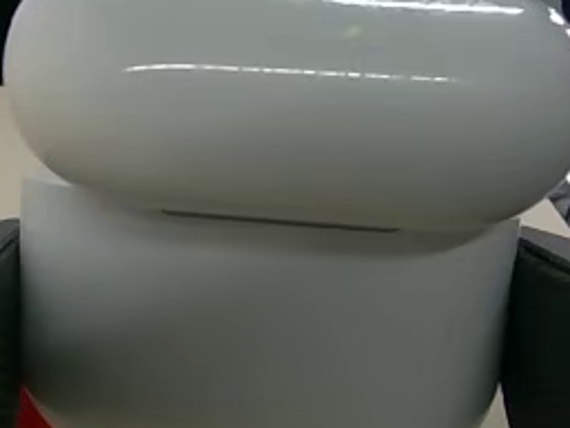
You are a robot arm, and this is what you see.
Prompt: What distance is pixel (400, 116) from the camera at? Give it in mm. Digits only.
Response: 76

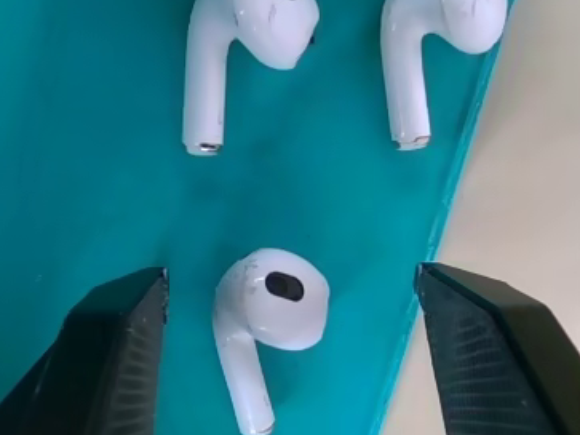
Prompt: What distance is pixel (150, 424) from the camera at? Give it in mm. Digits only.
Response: 89

